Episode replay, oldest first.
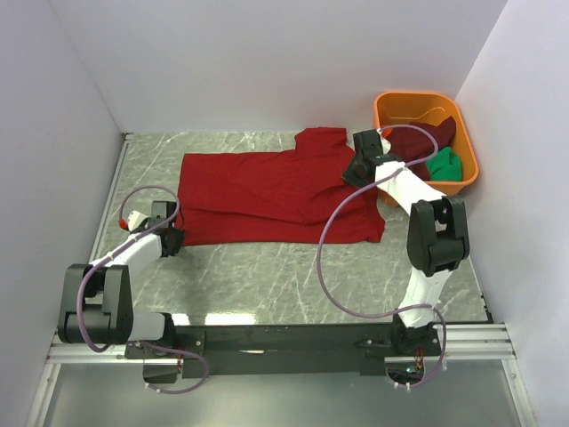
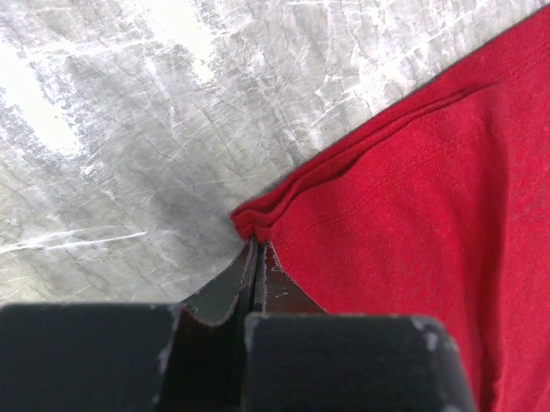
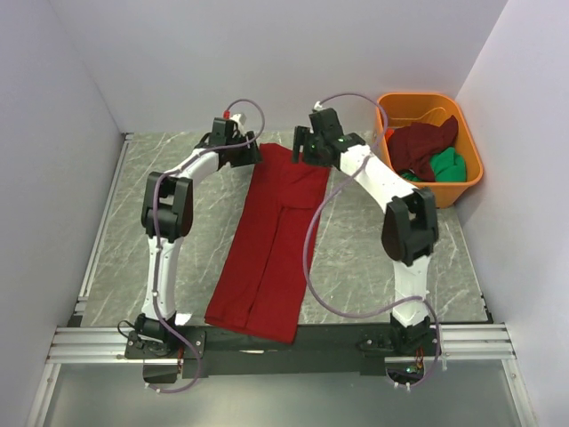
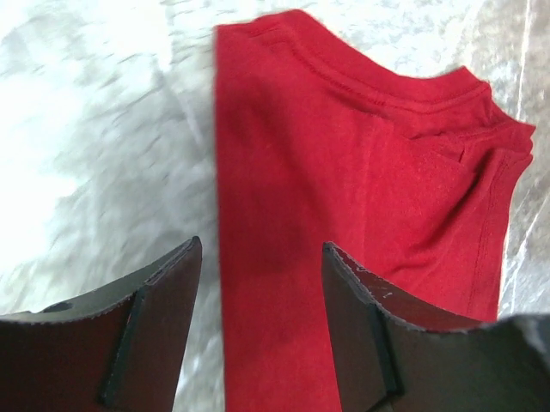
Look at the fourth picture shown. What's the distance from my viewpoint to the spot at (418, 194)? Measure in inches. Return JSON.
{"answer_in": 9.5}

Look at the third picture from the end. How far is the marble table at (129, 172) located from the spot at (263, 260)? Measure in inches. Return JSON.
{"answer_in": 2.4}

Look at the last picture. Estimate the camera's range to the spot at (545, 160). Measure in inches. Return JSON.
{"answer_in": 12.6}

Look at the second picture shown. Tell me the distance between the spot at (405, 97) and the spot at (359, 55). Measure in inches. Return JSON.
{"answer_in": 1.2}

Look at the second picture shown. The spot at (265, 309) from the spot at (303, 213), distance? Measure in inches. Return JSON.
{"answer_in": 3.2}

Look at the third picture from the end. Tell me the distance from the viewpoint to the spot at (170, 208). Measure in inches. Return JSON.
{"answer_in": 5.4}

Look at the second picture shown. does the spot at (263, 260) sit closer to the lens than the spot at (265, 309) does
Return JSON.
{"answer": false}

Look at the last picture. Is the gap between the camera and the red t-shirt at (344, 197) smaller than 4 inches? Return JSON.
{"answer": false}

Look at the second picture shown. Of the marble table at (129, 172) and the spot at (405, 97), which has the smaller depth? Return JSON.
{"answer": "marble table at (129, 172)"}

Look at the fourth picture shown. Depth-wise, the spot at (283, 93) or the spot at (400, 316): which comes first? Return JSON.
{"answer": "spot at (400, 316)"}

